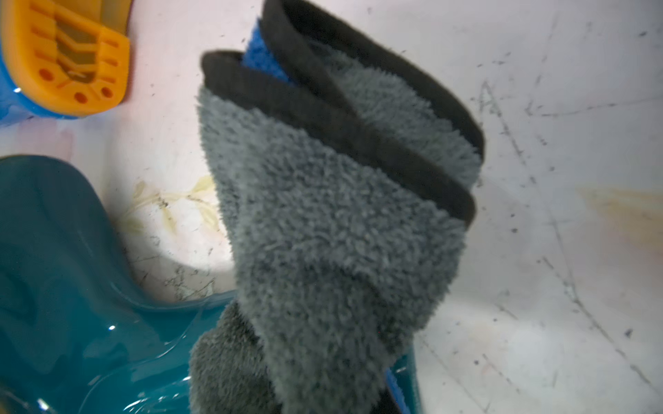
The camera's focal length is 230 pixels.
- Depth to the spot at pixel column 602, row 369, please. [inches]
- 4.2 inches
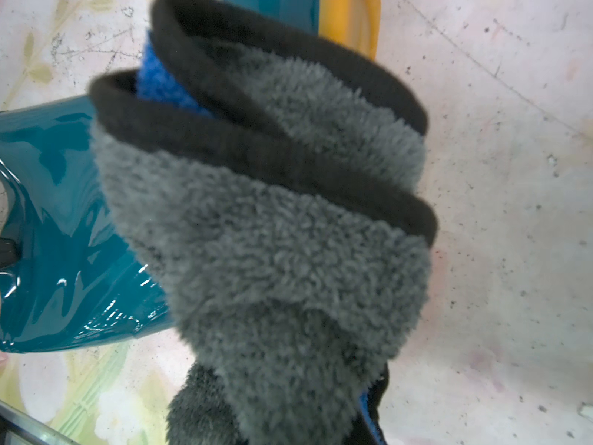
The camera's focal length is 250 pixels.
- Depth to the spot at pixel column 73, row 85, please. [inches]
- 8.2 inches
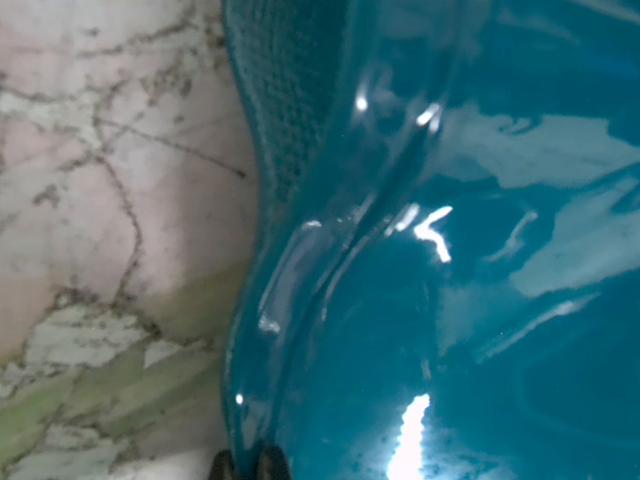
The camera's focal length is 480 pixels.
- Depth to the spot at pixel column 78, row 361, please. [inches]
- 3.2 inches
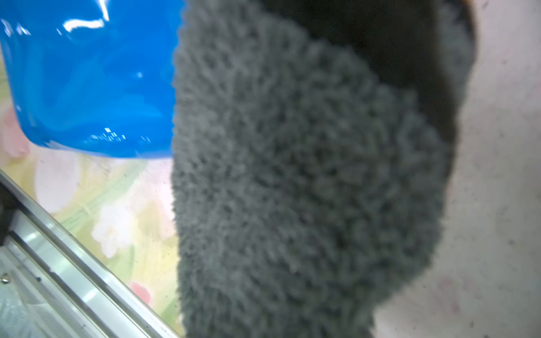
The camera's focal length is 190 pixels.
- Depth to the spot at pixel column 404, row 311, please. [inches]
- 4.7 inches
